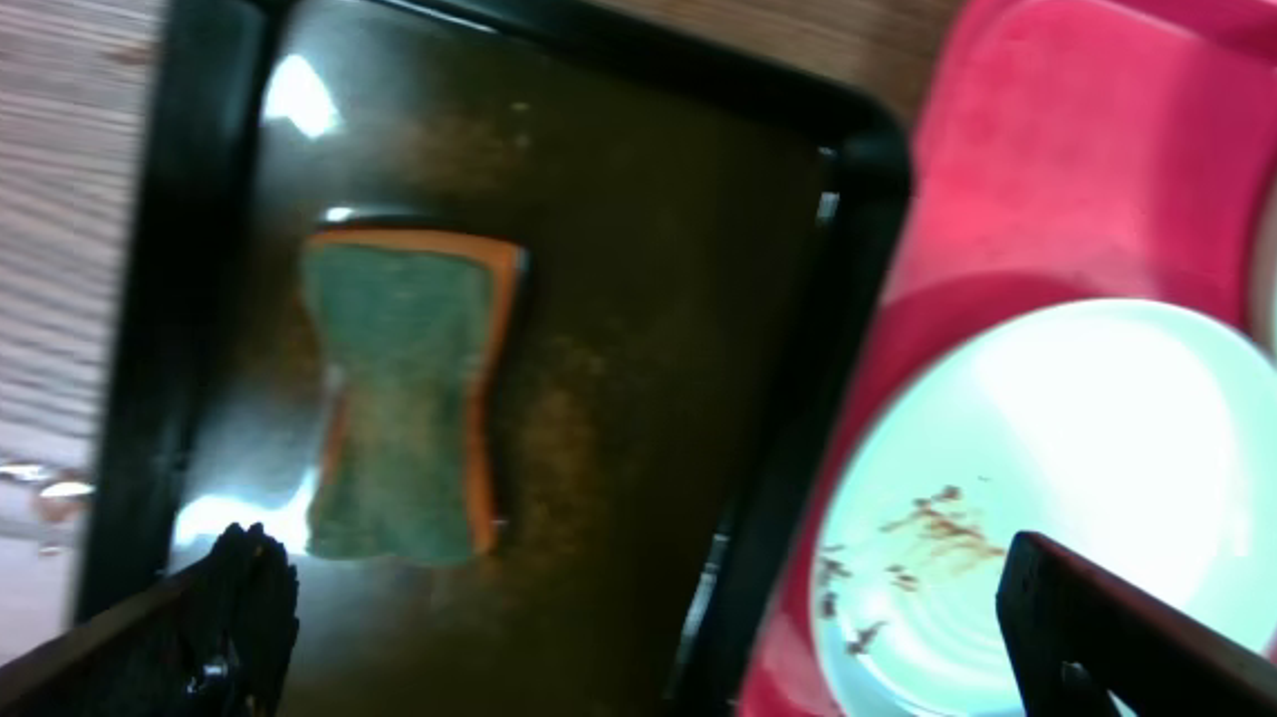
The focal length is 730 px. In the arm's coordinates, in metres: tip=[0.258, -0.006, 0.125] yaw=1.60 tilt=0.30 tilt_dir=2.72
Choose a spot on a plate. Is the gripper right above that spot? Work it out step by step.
Plate: pixel (1099, 429)
Going straight down, the gripper lands at: (585, 343)
Gap right in the picture: about 0.182 m
Gap up in the picture: about -0.034 m
Picture right, in the arm's axes = (cos(yaw), sin(yaw)) = (cos(1.60), sin(1.60)) = (-0.029, 1.000)
Picture up, in the arm's axes = (-sin(yaw), cos(yaw)) = (-1.000, -0.029)
Move = gap right * picture right + gap up * picture up = 0.182 * (-0.029, 1.000) + (-0.034) * (-1.000, -0.029) = (0.029, 0.183) m
Goal = tip + move = (0.258, -0.006) + (0.029, 0.183) = (0.287, 0.177) m
Distance to move = sqrt(0.029^2 + 0.183^2) = 0.185 m
Lined up (within 0.02 m)? 0.185 >= 0.02, so no
